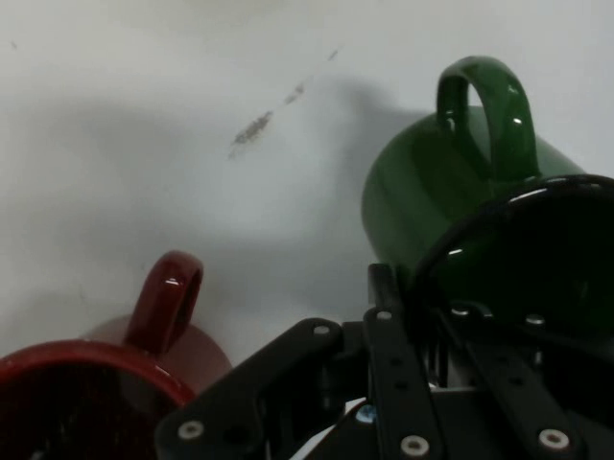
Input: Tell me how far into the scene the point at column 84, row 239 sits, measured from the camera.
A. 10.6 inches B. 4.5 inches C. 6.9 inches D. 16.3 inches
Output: A. 10.6 inches
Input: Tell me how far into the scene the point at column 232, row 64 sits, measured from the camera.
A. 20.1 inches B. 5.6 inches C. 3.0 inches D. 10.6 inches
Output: D. 10.6 inches
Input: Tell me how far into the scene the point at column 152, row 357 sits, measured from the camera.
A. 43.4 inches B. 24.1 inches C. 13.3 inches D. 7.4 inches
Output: D. 7.4 inches
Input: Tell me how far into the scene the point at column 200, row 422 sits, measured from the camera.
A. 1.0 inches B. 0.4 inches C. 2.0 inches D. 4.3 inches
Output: D. 4.3 inches
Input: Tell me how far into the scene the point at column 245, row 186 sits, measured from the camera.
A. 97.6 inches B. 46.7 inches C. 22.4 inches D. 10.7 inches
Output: D. 10.7 inches
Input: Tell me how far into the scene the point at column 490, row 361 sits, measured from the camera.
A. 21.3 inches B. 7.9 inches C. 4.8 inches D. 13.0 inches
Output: C. 4.8 inches
